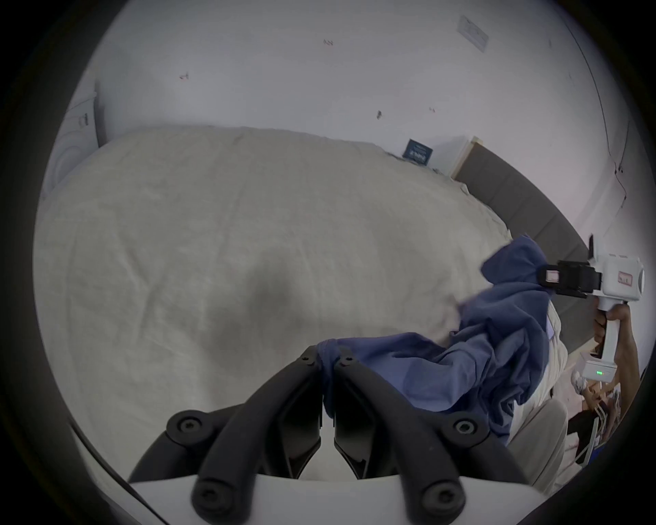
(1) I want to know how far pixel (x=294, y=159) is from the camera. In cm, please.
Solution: 48.5
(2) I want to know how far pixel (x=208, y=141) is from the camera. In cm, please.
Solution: 46.8
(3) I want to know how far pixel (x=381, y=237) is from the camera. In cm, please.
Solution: 36.2
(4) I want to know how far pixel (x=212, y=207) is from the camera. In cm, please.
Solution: 28.7
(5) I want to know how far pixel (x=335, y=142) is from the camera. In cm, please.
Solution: 71.8
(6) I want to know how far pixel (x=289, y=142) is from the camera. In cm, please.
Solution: 59.1
